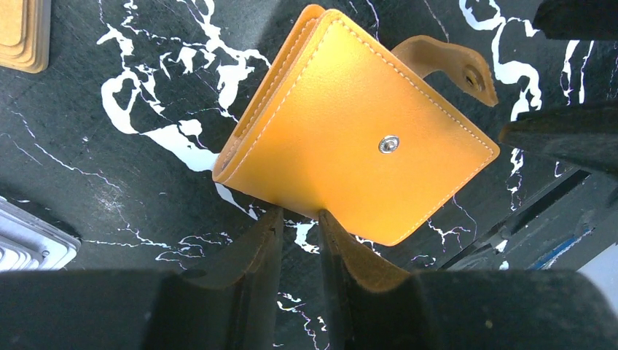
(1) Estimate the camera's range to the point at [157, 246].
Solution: Approximately 5.6 in
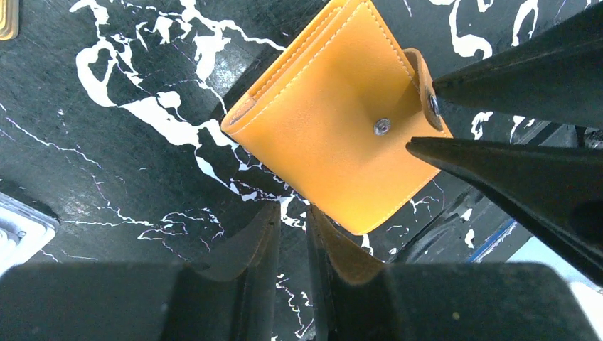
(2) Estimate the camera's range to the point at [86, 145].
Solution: Approximately 4.5 in
